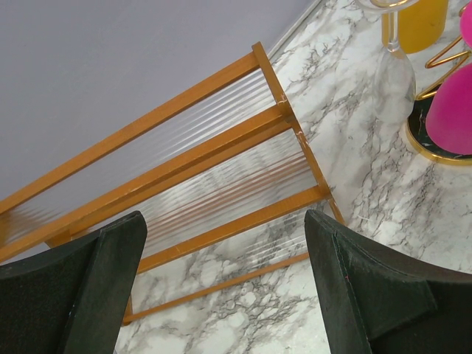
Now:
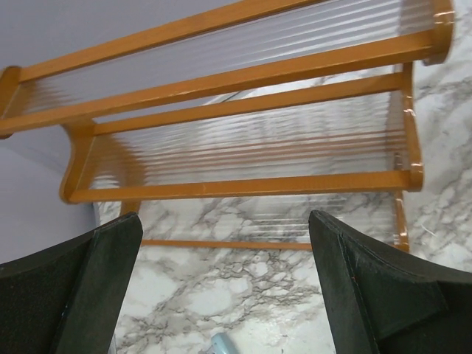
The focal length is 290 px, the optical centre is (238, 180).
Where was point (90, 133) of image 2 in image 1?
[68, 235]
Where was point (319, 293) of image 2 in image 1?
[303, 299]
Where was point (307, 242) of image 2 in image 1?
[279, 260]
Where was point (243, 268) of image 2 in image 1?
[235, 303]
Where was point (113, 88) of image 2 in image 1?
[79, 197]
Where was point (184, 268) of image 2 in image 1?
[186, 323]
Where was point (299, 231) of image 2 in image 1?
[269, 255]
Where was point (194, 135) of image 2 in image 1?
[159, 204]
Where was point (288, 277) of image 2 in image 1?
[274, 296]
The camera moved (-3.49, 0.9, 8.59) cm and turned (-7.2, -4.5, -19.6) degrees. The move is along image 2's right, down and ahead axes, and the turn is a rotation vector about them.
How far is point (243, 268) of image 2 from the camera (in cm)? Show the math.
Same point in image 1: (235, 303)
Lens distortion: small
Without the rotation = (235, 303) rotated by (7.2, 4.5, 19.6) degrees = (224, 258)
Shift in x = 224 - 243 = -19 px
Pixels from centre = 224 - 238 = -14 px
Depth = (focal length * move right - pixels from centre * move ahead) / shift = (290 * (-3.49) - (-14) * 8.59) / (-19) = (-1012.1 - (-120.26)) / (-19) = -891.84 / (-19) = 46.9 cm
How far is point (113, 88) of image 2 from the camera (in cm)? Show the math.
Same point in image 1: (79, 197)
Lens distortion: small
Without the rotation = (79, 197) rotated by (7.2, 4.5, 19.6) degrees = (115, 112)
Shift in y = 112 - 88 = 24 px
Pixels from centre = 112 - 180 = -68 px
Depth = (focal length * move down - pixels from centre * move ahead) / shift = (290 * 0.9 - (-68) * 8.59) / 24 = (261 - (-584.12)) / 24 = 845.12 / 24 = 35.2 cm
